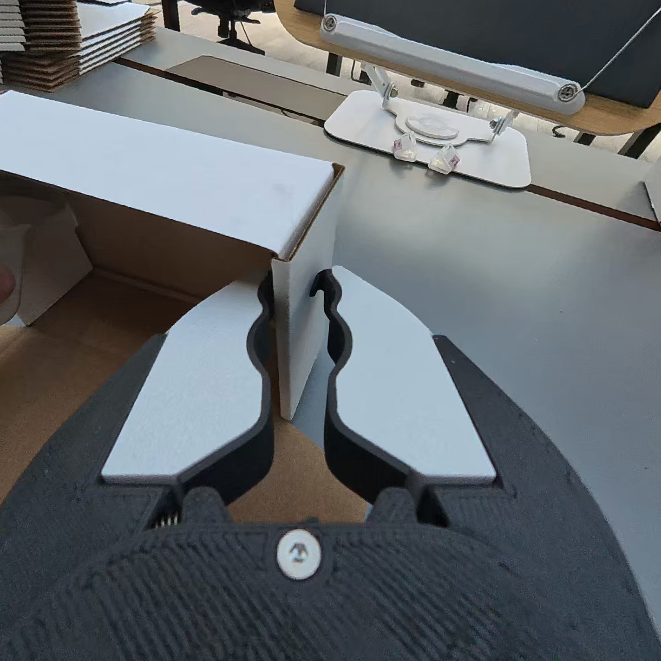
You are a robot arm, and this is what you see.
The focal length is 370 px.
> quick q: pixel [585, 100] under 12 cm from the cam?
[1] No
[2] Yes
1
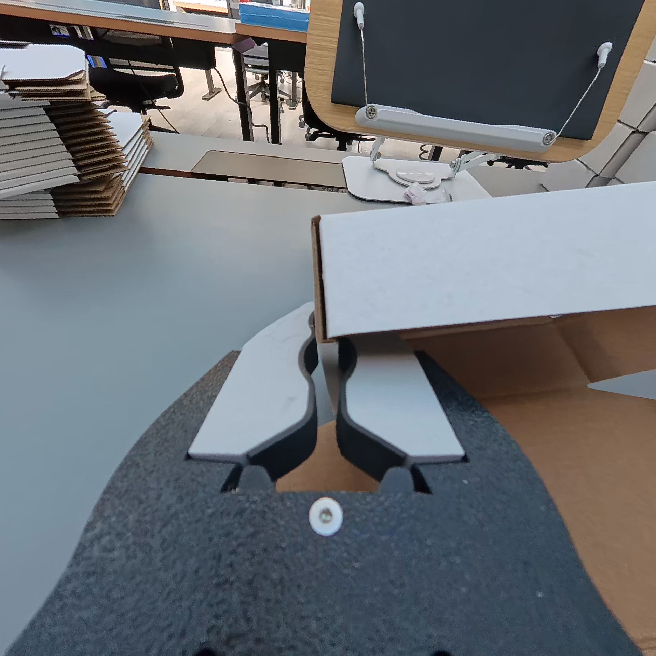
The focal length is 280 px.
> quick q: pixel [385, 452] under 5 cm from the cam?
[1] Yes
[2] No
2
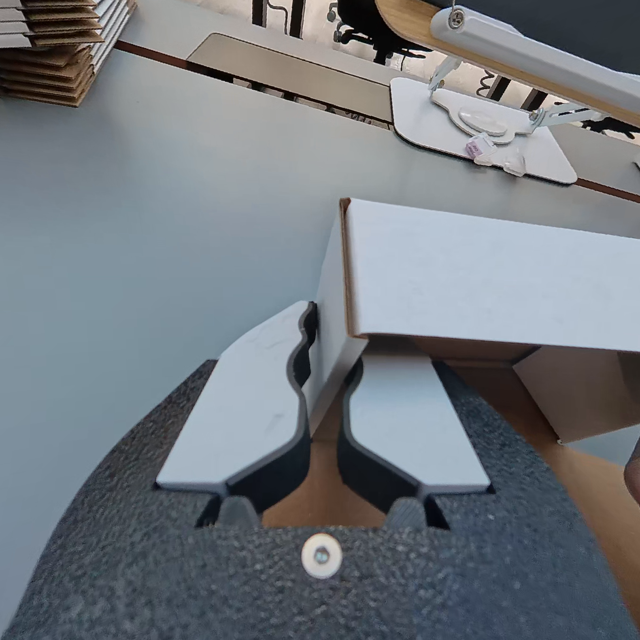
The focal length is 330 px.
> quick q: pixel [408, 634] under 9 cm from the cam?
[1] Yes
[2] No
1
